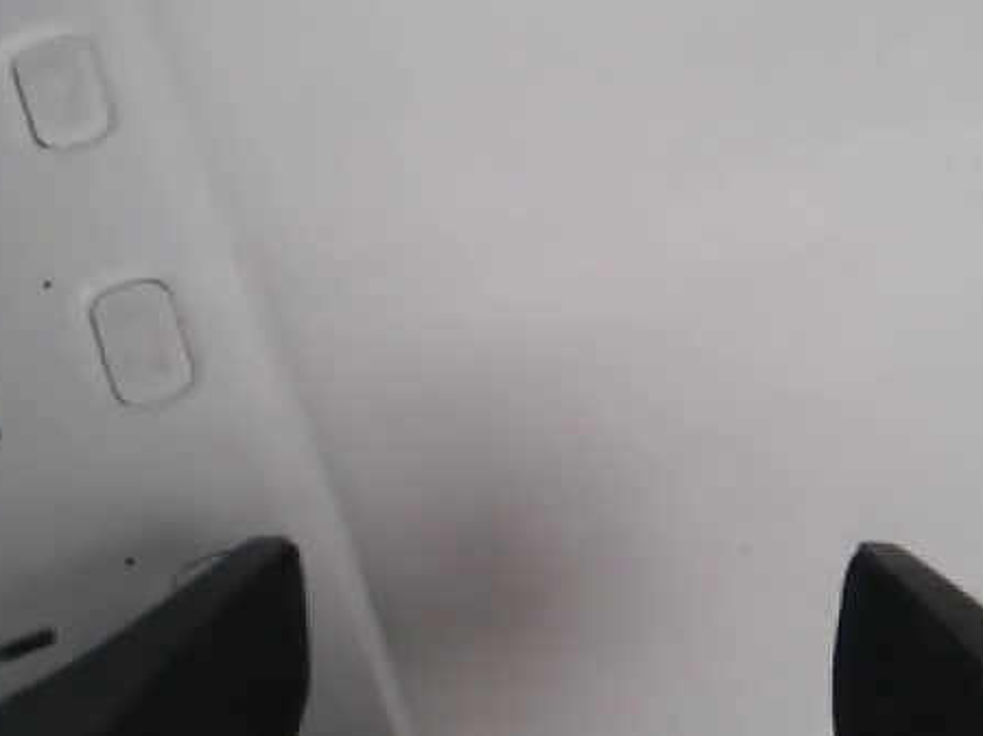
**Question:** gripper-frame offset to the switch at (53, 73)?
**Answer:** 7.7 cm left, then 5.8 cm up, then 6.9 cm forward

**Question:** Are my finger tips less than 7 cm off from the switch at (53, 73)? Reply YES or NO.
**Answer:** NO

